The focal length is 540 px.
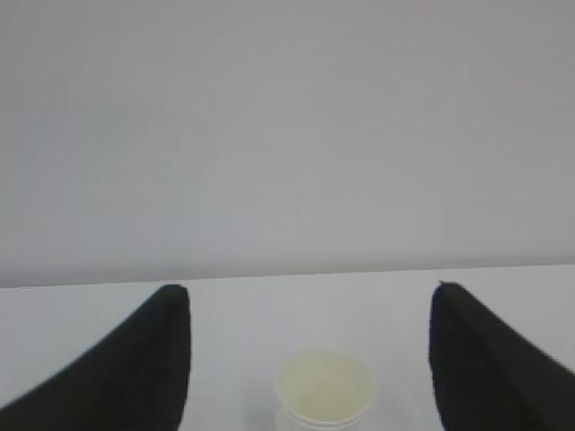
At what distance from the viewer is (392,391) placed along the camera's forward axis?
51.1cm

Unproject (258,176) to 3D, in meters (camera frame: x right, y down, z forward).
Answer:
(-0.031, -0.041, 0.580)

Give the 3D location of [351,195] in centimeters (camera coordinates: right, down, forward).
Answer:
(7.2, -2.2, 61.1)

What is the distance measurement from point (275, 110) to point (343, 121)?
73mm

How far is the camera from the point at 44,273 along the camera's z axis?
0.607 metres

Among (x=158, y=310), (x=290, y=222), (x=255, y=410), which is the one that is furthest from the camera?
(x=290, y=222)

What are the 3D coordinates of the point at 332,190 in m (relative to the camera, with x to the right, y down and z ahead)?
(0.051, -0.028, 0.603)

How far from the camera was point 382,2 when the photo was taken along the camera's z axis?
1.631ft

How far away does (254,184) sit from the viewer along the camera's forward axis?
58.5 centimetres

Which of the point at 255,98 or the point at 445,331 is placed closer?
the point at 445,331

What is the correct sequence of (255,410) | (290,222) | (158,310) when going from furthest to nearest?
(290,222), (255,410), (158,310)

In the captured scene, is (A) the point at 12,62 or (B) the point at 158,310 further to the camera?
(A) the point at 12,62

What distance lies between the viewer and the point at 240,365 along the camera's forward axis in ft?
1.703

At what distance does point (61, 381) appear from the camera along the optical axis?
0.081 metres

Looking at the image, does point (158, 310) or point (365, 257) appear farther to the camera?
point (365, 257)

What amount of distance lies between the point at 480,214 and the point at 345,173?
185mm

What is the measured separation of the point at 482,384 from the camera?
9.0 centimetres

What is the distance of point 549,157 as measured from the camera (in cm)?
62.0

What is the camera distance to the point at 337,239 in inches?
25.30

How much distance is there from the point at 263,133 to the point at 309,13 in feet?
0.418

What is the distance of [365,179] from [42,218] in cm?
34.3

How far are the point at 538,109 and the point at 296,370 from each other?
0.393 meters

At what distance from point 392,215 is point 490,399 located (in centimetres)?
55.7
